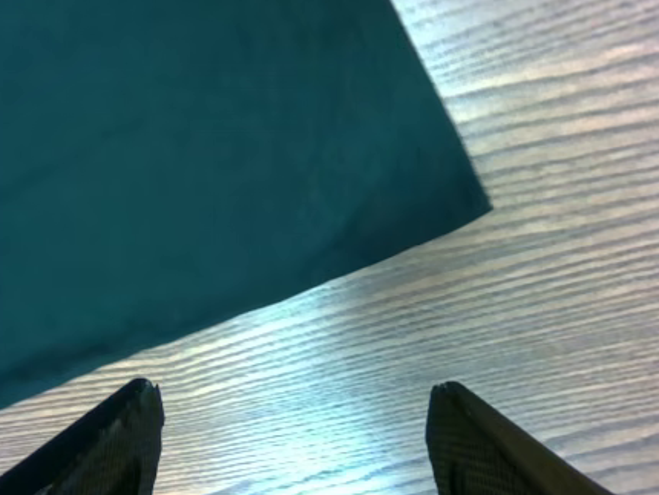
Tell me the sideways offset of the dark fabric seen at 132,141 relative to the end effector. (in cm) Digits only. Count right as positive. -8
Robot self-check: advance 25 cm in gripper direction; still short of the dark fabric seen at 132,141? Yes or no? No.
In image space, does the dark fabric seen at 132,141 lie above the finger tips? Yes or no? Yes.
